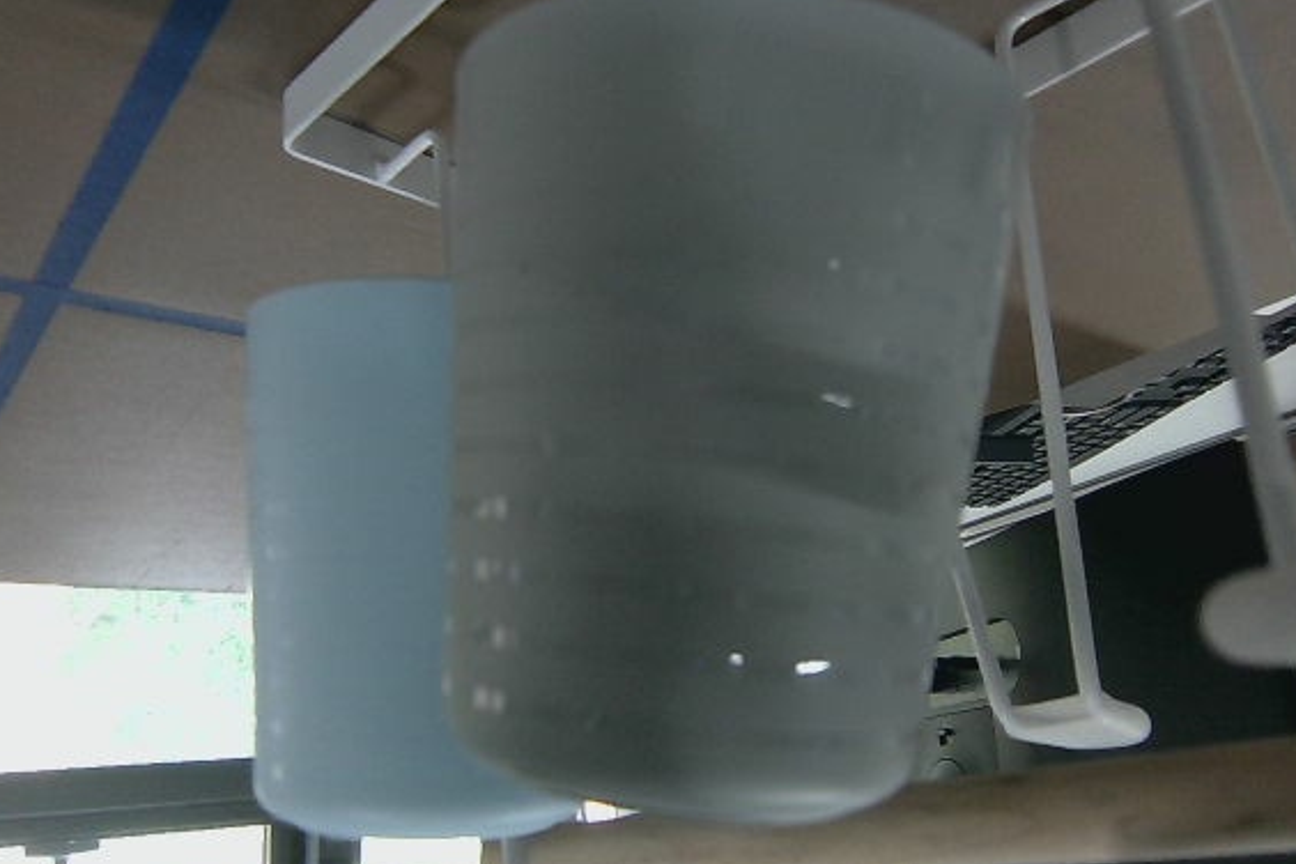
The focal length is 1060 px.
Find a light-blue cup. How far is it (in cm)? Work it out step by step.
Location: (357, 757)
Endpoints: (406, 280), (416, 836)
Size in pixels = sqrt((416 - 406)**2 + (836 - 280)**2) = 556 px
True size ~ 8.1 cm
Depth = focal length * true size / size in pixels = 1060 * 8.1 / 556 = 15.4 cm
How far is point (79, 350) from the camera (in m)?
0.356
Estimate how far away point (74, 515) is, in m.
0.521
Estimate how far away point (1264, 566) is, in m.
0.469
